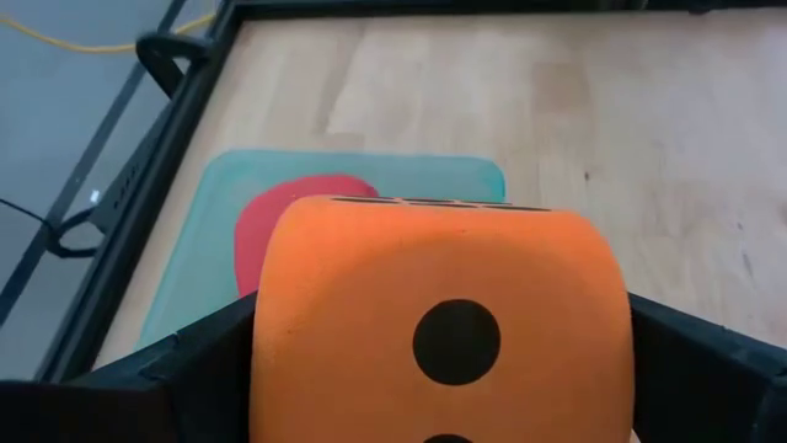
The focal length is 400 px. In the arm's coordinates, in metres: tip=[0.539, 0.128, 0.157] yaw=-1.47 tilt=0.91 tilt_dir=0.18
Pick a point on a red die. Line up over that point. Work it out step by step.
Red die: pixel (289, 215)
Where the gripper would land: (433, 295)
Error right in the image: about -0.029 m
Error up in the image: about 0.005 m
Image right, in the arm's axes = (cos(yaw), sin(yaw)) = (cos(-1.47), sin(-1.47)) = (0.101, -0.995)
Image up, in the arm's axes = (-sin(yaw), cos(yaw)) = (0.995, 0.101)
Move = error right * image right + error up * image up = -0.029 * (0.101, -0.995) + 0.005 * (0.995, 0.101) = (0.002, 0.029) m
Target = tip + move = (0.539, 0.128) + (0.002, 0.029) = (0.541, 0.157) m
Length of the move = sqrt(0.002^2 + 0.029^2) = 0.029 m
Lined up already (within 0.02 m)? 0.029 >= 0.02, so no
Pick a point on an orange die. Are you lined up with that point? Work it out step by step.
Orange die: pixel (444, 283)
Where the gripper would land: (433, 295)
Error right in the image: about 0.003 m
Error up in the image: about -0.011 m (measured parallel to the ground, though from here the point appears above the landing spot)
Image right, in the arm's axes = (cos(yaw), sin(yaw)) = (cos(-1.47), sin(-1.47)) = (0.101, -0.995)
Image up, in the arm's axes = (-sin(yaw), cos(yaw)) = (0.995, 0.101)
Move = error right * image right + error up * image up = 0.003 * (0.101, -0.995) + (-0.011) * (0.995, 0.101) = (-0.011, -0.004) m
Target = tip + move = (0.539, 0.128) + (-0.011, -0.004) = (0.528, 0.124) m
Length of the move = sqrt((-0.011)^2 + (-0.004)^2) = 0.012 m
Lined up (within 0.02 m)? 0.012 < 0.02, so yes
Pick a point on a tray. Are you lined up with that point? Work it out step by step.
Tray: pixel (368, 166)
Where the gripper would land: (433, 295)
Error right in the image: about -0.047 m
Error up in the image: about 0.161 m
Image right, in the arm's axes = (cos(yaw), sin(yaw)) = (cos(-1.47), sin(-1.47)) = (0.101, -0.995)
Image up, in the arm's axes = (-sin(yaw), cos(yaw)) = (0.995, 0.101)
Move = error right * image right + error up * image up = -0.047 * (0.101, -0.995) + 0.161 * (0.995, 0.101) = (0.155, 0.063) m
Target = tip + move = (0.539, 0.128) + (0.155, 0.063) = (0.694, 0.191) m
Length of the move = sqrt(0.155^2 + 0.063^2) = 0.167 m
Lined up (within 0.02 m)? 0.167 >= 0.02, so no
